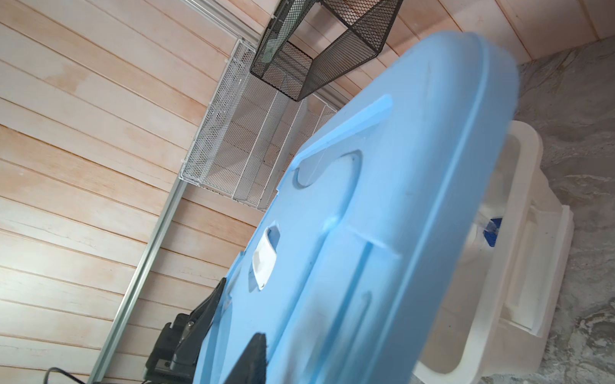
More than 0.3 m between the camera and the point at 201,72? yes
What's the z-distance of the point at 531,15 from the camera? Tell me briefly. Its depth is about 0.369 m.
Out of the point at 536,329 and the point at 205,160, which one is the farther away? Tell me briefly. Farther: the point at 205,160
